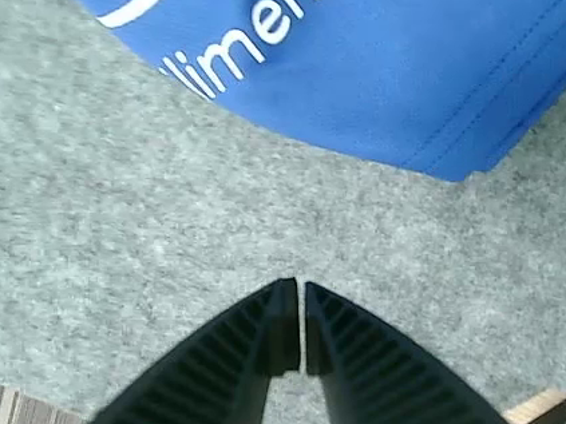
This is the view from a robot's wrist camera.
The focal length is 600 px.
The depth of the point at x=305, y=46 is 19.2 centimeters.
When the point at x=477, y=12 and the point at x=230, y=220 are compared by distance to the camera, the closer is the point at x=477, y=12.
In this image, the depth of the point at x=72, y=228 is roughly 24.2 centimeters.
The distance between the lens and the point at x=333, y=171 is 21.2 centimeters.
